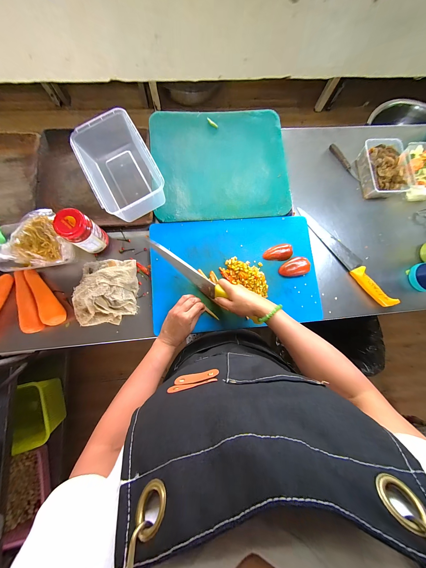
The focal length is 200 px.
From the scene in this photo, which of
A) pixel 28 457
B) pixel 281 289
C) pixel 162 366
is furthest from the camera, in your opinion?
pixel 28 457

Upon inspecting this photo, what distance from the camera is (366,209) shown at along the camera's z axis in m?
0.597

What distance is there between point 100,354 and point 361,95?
9.740ft

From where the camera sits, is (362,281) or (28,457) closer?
(362,281)

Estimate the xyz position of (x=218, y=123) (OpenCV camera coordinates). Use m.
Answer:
(0.016, -0.480, 0.587)

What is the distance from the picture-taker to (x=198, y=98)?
1531mm

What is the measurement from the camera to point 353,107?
1.675 meters

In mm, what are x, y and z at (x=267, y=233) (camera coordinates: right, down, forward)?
(154, -143, 552)

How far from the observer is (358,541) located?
11.9 cm

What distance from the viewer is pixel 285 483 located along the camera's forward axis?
11.4cm

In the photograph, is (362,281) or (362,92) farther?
(362,92)

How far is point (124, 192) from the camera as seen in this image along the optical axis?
1.777 feet

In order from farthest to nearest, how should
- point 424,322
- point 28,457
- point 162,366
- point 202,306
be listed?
point 424,322, point 28,457, point 202,306, point 162,366

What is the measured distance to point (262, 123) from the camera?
0.587 m

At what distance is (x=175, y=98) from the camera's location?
1.512 m

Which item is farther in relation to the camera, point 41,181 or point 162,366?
point 41,181

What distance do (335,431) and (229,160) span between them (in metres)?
0.637

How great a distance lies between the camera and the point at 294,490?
0.112m

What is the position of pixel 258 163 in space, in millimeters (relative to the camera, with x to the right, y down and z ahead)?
(133, -350, 570)

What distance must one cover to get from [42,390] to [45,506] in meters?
0.957

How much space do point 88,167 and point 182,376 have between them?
55.2cm

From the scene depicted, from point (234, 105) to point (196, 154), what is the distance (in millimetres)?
1502

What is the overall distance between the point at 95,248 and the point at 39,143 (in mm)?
359
